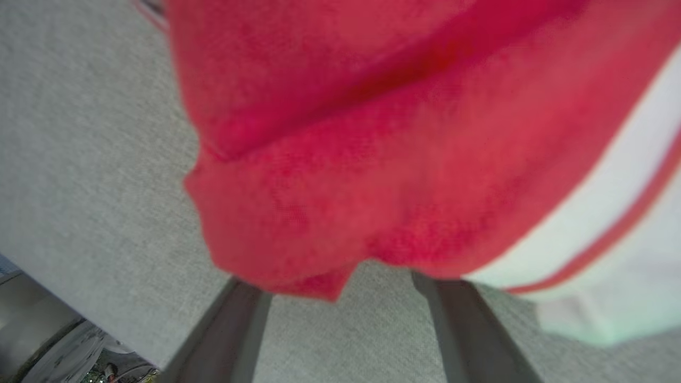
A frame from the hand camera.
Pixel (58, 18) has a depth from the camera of 95 mm.
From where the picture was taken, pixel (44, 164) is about 109 mm away.
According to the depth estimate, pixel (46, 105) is 103 mm from the camera.
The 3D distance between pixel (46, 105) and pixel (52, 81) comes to 11 mm.
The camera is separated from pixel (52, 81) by 100 mm.
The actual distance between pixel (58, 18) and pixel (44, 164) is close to 60 mm.
